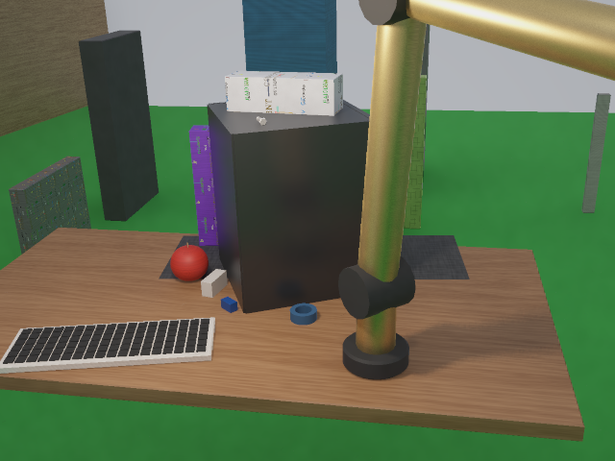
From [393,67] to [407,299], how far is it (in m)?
0.38

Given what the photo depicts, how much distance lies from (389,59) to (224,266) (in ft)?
2.41

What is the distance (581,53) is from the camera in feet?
2.16

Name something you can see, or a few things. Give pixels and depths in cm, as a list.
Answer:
- block (213, 282): 139.0 cm
- keyboard (110, 345): 121.0 cm
- box (284, 92): 131.7 cm

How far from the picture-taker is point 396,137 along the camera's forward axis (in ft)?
3.14

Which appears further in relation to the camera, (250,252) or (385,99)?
(250,252)

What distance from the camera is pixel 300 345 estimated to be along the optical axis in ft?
4.00

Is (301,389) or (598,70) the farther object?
(301,389)

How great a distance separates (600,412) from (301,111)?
53.26 inches

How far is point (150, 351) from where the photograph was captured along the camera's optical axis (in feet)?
3.89

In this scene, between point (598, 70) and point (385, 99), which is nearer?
point (598, 70)

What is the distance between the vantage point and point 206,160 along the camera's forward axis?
1.56 m

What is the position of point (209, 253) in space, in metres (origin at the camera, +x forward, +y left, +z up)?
(1.601, 0.227, -0.053)

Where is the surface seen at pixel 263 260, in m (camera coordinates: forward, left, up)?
(1.299, 0.083, -0.057)

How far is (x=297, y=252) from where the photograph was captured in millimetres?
1313

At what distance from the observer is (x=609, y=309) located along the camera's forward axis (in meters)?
2.58

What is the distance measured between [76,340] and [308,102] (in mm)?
609

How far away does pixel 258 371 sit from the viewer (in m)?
1.15
